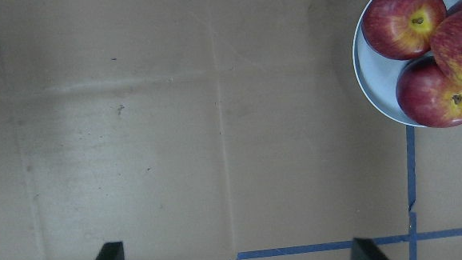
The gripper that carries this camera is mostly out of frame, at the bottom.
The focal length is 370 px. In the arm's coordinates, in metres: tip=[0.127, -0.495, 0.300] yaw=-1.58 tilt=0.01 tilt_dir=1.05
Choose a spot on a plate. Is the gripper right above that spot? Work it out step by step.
Plate: at (371, 79)
Spot straight below the gripper: (221, 141)
Offset right in the picture ≈ 0.180 m
Offset up in the picture ≈ 0.073 m
Picture right, in the arm's axes = (cos(yaw), sin(yaw)) = (cos(-1.58), sin(-1.58)) = (-0.009, -1.000)
Picture up, in the arm's axes = (-sin(yaw), cos(yaw)) = (1.000, -0.009)
Move = offset right * picture right + offset up * picture up = 0.180 * (-0.009, -1.000) + 0.073 * (1.000, -0.009) = (0.071, -0.181) m
Goal = tip + move = (0.127, -0.495) + (0.071, -0.181) = (0.198, -0.676) m
Distance to move = sqrt(0.071^2 + (-0.181)^2) = 0.194 m
Lined up (within 0.02 m)? 0.194 >= 0.02, so no
